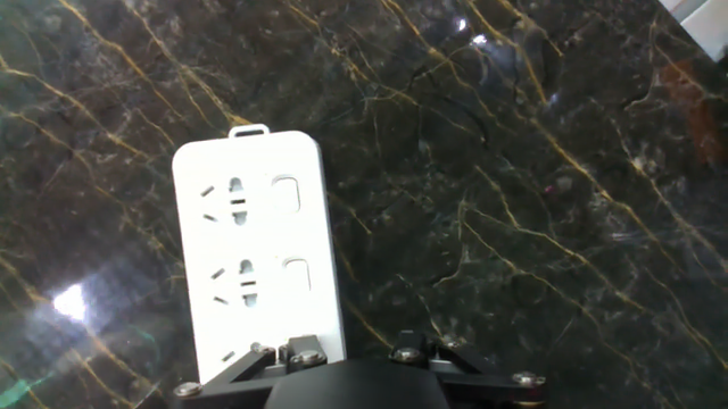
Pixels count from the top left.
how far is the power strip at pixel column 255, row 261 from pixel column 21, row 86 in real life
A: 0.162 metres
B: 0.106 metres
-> A
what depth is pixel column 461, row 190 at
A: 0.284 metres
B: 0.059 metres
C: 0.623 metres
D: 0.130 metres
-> A
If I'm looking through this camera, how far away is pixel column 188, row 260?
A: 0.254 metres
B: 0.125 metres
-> A
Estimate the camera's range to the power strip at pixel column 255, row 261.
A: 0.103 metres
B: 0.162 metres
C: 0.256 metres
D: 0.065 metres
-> C
